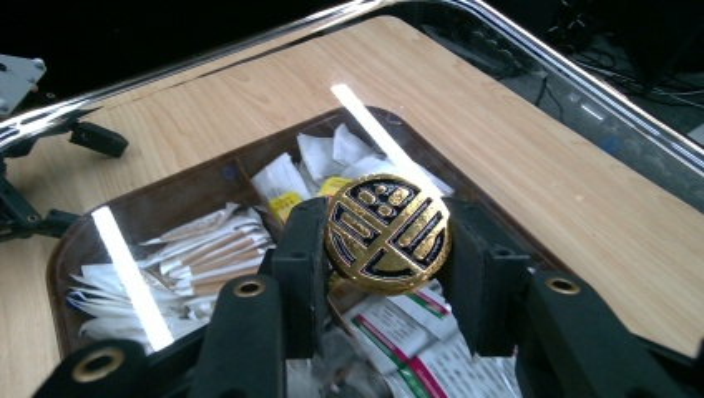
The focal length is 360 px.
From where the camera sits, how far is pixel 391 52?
46.8 cm

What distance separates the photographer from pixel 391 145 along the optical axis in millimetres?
297

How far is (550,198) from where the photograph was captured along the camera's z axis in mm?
327

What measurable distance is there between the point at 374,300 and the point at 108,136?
0.920ft

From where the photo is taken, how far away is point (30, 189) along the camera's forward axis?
31.5 centimetres

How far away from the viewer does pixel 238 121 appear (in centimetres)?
37.6

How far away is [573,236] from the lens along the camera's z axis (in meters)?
0.303

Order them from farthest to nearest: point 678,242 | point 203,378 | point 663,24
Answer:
point 663,24 → point 678,242 → point 203,378

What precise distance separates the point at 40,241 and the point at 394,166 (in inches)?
11.23

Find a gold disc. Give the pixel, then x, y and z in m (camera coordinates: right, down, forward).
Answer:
(387,234), at (0.009, 0.009, 0.086)

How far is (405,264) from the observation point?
8.2 cm

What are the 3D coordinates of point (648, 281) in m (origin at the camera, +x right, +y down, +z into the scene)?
(0.232, 0.064, 0.279)

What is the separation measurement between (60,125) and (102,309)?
190 mm

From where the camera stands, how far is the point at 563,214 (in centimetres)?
31.6

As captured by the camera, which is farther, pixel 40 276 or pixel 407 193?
pixel 40 276

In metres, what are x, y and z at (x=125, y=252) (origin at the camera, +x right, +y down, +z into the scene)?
(-0.149, 0.036, 0.237)

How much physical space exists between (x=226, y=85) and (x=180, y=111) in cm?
6.3

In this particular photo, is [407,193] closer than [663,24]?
Yes
